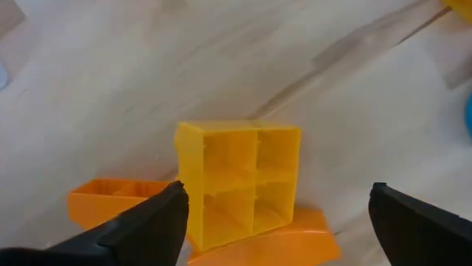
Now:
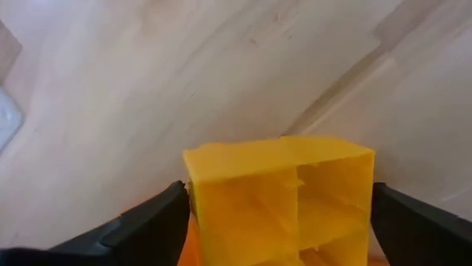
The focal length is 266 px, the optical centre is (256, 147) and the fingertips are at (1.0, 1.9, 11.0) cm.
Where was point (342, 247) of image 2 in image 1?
[280, 190]
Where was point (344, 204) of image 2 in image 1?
[281, 162]
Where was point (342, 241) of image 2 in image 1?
[281, 186]
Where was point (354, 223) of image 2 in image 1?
[287, 174]
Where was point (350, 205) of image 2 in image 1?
[284, 162]
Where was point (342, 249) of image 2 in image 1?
[280, 192]
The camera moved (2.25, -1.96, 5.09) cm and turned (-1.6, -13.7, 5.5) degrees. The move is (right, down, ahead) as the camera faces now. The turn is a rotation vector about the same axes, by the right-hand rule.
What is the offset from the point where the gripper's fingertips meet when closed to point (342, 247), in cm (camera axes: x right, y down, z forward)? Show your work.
In image 1: (280, 190)
Lens distortion: small
Corrected for the turn = (280, 190) rotated by (1.6, 13.7, -5.5) degrees = (350, 179)
Disparity in y = 179 - 247 = -68 px
Pixels from centre = 179 - 147 = 32 px
Depth = (focal length * move down - pixels from centre * move ahead) / disparity = (266 * (-1.96) - 32 * 5.09) / (-68) = (-521.36 - 162.88) / (-68) = -684.24 / (-68) = 10.1 cm
Right of the camera = (x - centre x) * depth / focal length = (342 - 256) * 10.1 / 266 = 3.3 cm
Down from the camera = (y - centre y) * depth / focal length = (247 - 147) * 10.1 / 266 = 3.8 cm
From the fingertips = (right, down, depth) - fingertips = (3.3, 3.8, 10.1) - (1.0, 1.9, 11.0) = (2.3, 1.9, -0.9) cm
Would closing now pinch that exact spot? maybe
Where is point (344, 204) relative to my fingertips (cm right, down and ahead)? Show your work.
In image 1: (281, 162)
Lens distortion: small
Corrected for the turn = (281, 162) rotated by (1.6, 13.7, -5.5) degrees = (349, 149)
Disparity in y = 149 - 204 = -55 px
Pixels from centre = 149 - 147 = 2 px
Depth = (focal length * move down - pixels from centre * move ahead) / disparity = (266 * (-1.96) - 2 * 5.09) / (-55) = (-521.36 - 10.18) / (-55) = -531.54 / (-55) = 9.7 cm
Right of the camera = (x - centre x) * depth / focal length = (344 - 256) * 9.7 / 266 = 3.2 cm
Down from the camera = (y - centre y) * depth / focal length = (204 - 147) * 9.7 / 266 = 2.1 cm
From the fingertips = (right, down, depth) - fingertips = (3.2, 2.1, 9.7) - (1.0, 1.9, 11.0) = (2.2, 0.2, -1.3) cm
Would closing now pinch that exact spot? maybe
